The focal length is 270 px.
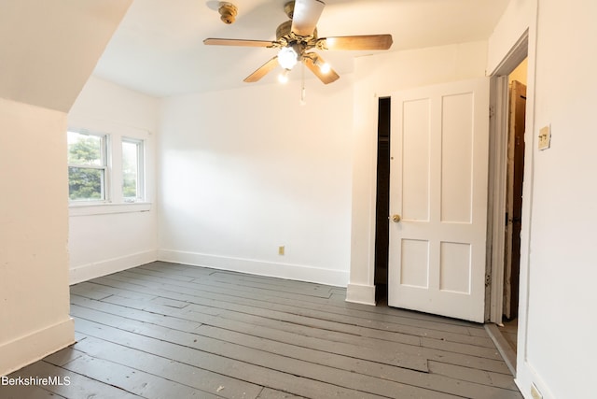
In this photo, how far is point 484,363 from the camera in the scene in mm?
1769

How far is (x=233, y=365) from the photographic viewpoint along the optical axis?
1731mm

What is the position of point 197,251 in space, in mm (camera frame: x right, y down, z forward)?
(-1481, 764, 3936)

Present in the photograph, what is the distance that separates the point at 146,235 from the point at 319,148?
288 cm

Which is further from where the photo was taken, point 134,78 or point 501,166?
point 134,78

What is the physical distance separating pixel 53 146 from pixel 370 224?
260 centimetres

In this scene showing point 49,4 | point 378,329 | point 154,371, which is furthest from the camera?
point 378,329

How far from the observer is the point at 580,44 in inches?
44.4

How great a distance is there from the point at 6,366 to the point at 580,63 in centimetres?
337

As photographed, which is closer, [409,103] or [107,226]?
[409,103]

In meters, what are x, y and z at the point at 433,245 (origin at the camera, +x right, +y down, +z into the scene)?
(1.20, 0.41, 2.40)

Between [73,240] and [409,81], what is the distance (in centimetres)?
402

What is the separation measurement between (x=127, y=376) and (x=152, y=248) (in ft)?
9.08

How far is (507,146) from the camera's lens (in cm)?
225

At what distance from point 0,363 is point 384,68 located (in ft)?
11.7

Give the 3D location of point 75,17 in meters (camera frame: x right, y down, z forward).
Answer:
(-1.25, -1.02, 1.51)

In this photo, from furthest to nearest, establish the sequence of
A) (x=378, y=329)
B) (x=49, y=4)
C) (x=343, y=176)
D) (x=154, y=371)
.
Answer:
(x=343, y=176)
(x=378, y=329)
(x=154, y=371)
(x=49, y=4)

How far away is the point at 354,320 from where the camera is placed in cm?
236

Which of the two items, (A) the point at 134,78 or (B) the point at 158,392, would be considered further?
(A) the point at 134,78

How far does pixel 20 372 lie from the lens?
1.64 metres

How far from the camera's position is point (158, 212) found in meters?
4.17

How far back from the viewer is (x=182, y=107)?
3953 mm

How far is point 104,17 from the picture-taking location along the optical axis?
63.1 inches
